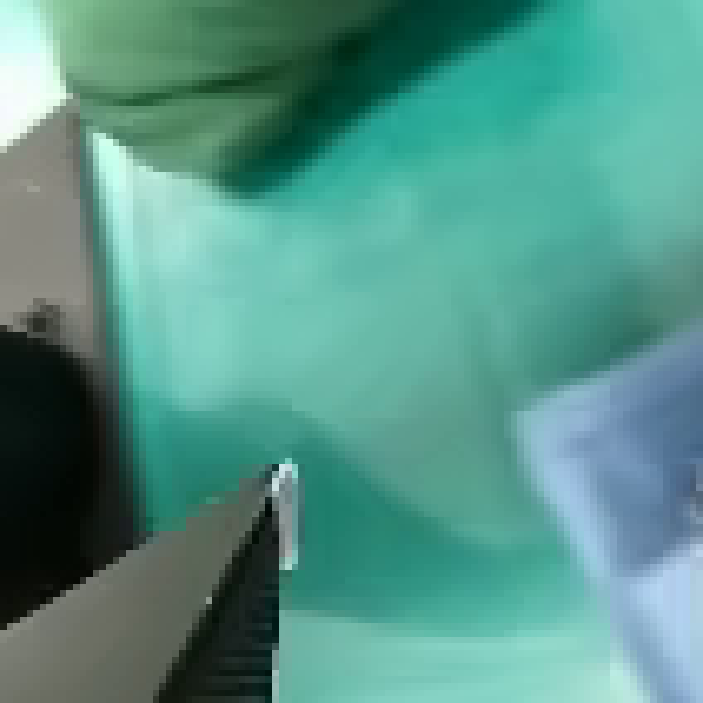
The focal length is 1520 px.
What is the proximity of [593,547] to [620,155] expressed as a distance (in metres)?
0.111

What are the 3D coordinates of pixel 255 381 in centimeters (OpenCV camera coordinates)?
(-3.0, 0.9, 48.0)

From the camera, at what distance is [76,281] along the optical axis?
55.3 centimetres

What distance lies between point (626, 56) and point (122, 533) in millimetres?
224

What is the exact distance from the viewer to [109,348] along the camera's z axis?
53.1cm

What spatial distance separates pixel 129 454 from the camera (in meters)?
0.511

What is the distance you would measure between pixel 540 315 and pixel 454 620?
8.5cm

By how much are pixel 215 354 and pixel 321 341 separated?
46 mm

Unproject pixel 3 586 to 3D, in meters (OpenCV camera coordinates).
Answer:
(-0.114, 0.077, 0.507)

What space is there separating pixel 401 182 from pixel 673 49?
0.096 m

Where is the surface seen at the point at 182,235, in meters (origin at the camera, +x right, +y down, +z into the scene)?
(-0.058, -0.040, 0.522)

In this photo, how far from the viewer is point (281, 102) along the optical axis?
0.485m

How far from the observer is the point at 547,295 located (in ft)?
1.360

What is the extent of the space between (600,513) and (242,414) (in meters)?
0.149

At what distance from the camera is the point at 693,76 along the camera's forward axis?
0.401 metres

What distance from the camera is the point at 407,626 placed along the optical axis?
0.416m

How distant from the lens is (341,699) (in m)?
0.423

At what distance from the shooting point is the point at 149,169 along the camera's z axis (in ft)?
1.798
